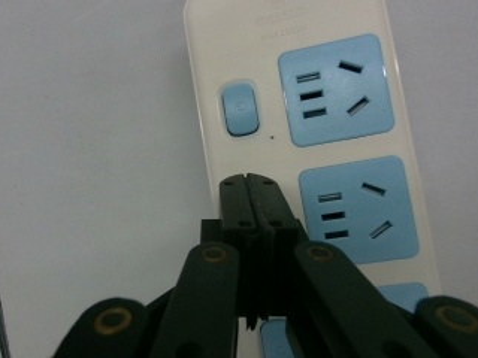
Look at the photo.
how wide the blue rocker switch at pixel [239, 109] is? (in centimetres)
1.1 cm

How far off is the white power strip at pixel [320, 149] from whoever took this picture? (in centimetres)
11.1 cm

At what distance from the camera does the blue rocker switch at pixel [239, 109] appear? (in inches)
4.5 in

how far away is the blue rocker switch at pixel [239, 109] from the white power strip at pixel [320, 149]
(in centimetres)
3.1 cm

